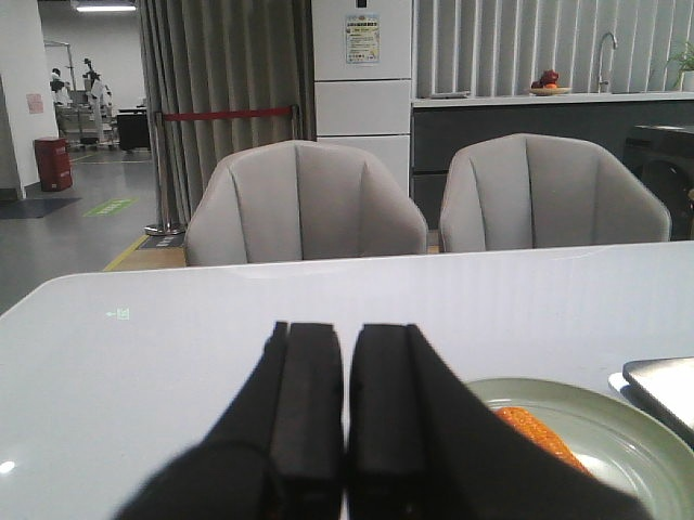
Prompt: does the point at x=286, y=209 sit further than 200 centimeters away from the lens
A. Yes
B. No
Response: B

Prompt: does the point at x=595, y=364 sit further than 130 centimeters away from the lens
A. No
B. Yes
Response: A

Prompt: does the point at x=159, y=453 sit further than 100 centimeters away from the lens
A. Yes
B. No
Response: B

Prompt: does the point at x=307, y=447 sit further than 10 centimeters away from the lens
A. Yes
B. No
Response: B

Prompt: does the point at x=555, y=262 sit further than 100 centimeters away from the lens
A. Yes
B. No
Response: B

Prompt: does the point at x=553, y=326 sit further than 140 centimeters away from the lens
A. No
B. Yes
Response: A

